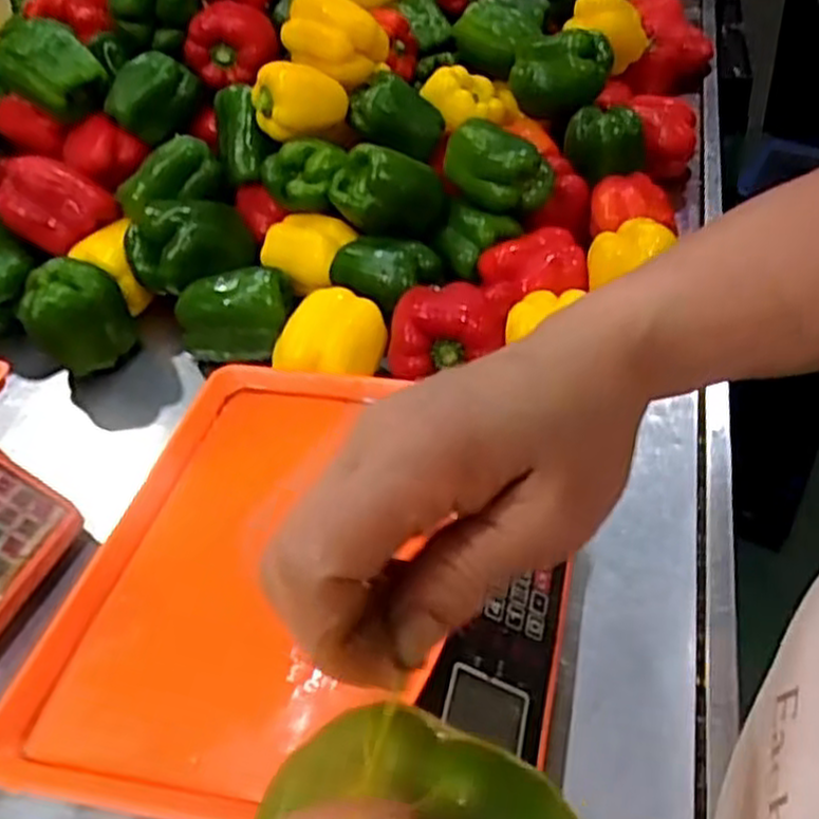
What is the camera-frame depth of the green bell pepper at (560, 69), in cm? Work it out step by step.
Opposite edges: (509, 74), (610, 74)
Physical span across the view ≈ 11.7 cm
Span in the image = 610 - 509 = 101 px
Focal length ≈ 790 px
Depth = focal length · physical span / span in the image = 790 · 11.7 / 101 = 91.5 cm
